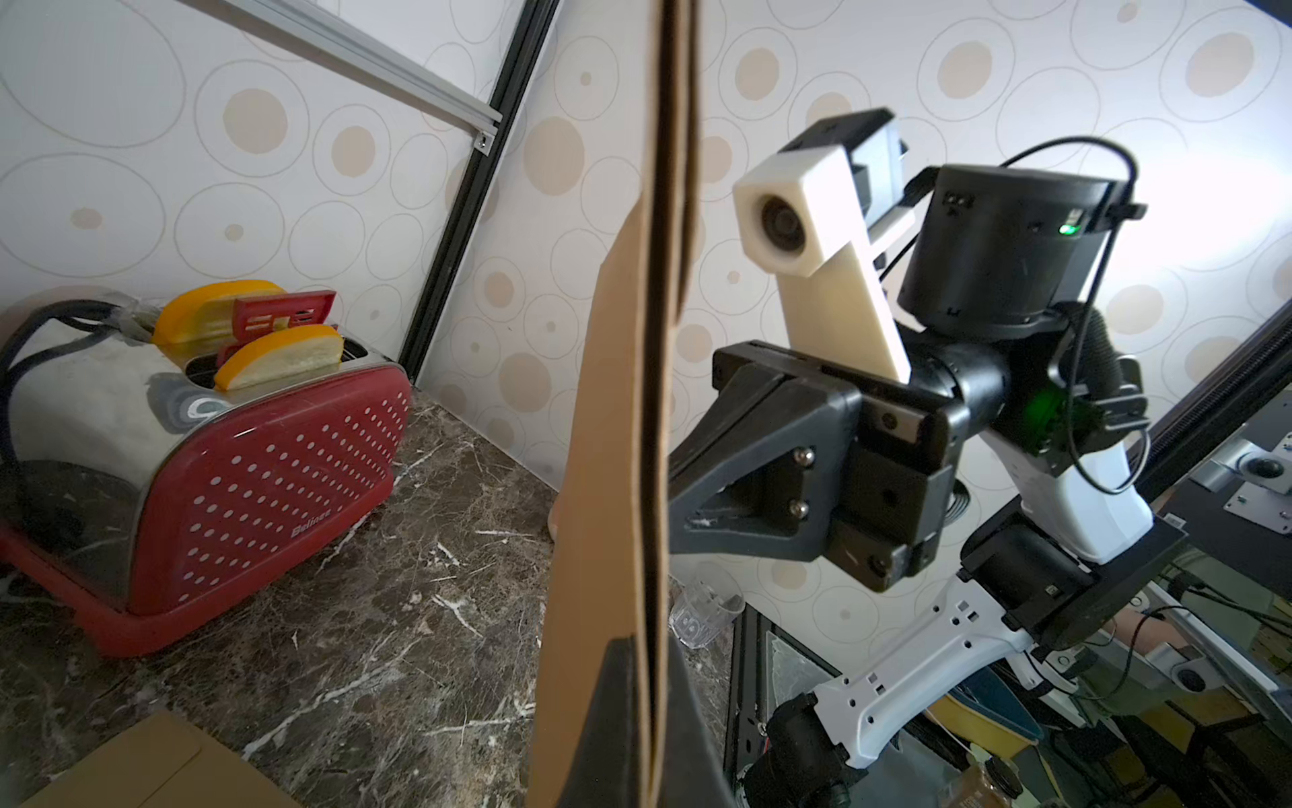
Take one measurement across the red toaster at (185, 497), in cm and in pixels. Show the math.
True size ≈ 21.2 cm
Edges: (162, 646), (209, 353)
Size in pixels = √((209 - 162)² + (646 - 353)²) = 297 px
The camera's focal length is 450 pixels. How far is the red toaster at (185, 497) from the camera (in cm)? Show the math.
Depth = focal length × true size / size in pixels = 450 × 21.2 / 297 = 32.1 cm
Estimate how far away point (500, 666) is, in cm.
48.3
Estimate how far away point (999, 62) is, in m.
0.553
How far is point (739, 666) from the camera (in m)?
0.666
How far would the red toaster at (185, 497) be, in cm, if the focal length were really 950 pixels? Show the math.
Depth = focal length × true size / size in pixels = 950 × 21.2 / 297 = 67.8 cm
